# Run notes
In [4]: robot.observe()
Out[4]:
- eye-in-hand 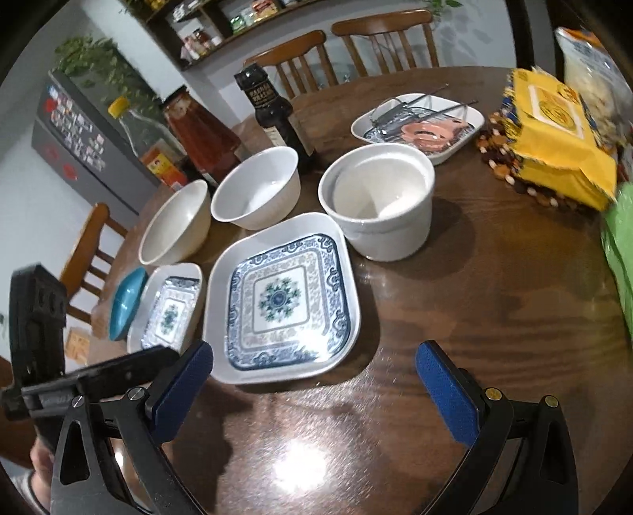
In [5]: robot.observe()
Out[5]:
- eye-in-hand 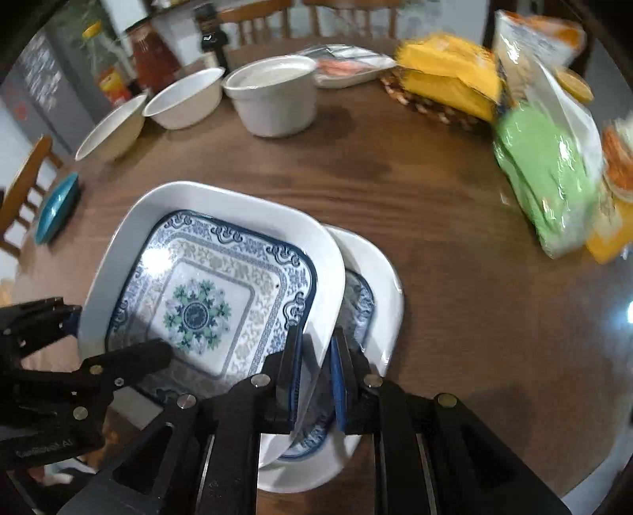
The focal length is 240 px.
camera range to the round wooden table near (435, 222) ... 0.164 m
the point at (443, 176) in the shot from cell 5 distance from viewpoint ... 0.179 m
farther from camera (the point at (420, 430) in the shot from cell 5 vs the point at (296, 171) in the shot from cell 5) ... the point at (296, 171) in the shot from cell 5
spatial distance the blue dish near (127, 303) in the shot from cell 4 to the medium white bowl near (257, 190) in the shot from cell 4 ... 0.326 m
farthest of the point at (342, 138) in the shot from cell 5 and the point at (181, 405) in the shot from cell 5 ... the point at (342, 138) in the shot from cell 5
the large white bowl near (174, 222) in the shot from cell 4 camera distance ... 0.332 m
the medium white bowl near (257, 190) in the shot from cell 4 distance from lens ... 0.298 m
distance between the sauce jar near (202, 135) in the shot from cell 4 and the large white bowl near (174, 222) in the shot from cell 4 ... 0.150 m
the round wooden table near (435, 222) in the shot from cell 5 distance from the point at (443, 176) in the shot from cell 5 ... 0.053 m
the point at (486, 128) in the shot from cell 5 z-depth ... 0.201 m
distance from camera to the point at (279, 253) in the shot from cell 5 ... 0.154 m
